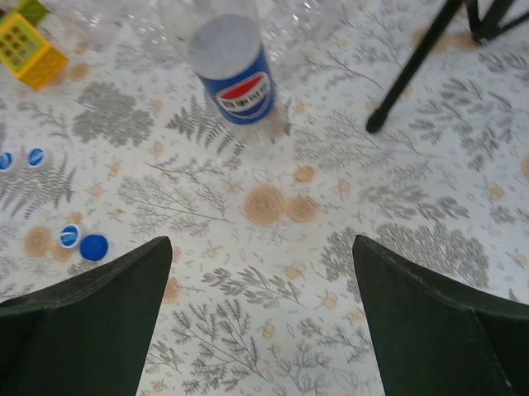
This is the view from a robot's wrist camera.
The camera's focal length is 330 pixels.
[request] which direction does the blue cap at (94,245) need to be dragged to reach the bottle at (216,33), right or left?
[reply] right
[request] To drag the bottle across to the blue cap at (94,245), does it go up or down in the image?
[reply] down
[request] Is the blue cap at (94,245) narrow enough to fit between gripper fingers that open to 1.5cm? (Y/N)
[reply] N
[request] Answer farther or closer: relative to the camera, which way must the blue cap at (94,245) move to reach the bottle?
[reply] closer
